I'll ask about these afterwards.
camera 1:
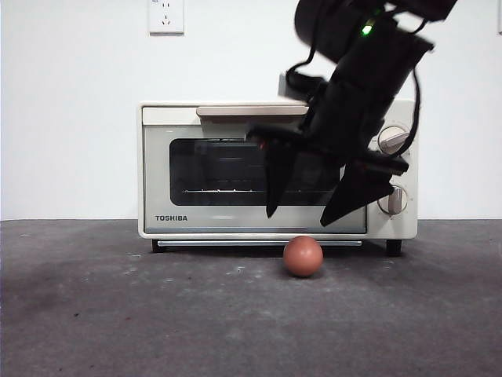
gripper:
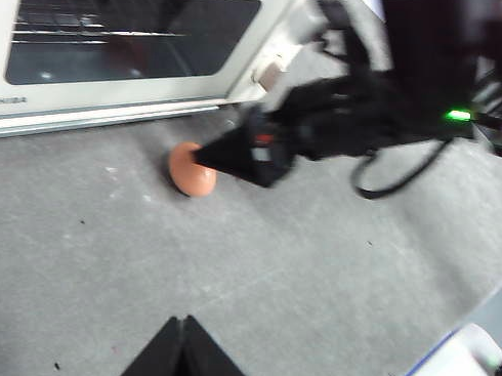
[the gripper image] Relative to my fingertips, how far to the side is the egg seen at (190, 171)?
Right: 0.6 cm.
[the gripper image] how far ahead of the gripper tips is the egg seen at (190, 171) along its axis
Approx. 32.9 cm.
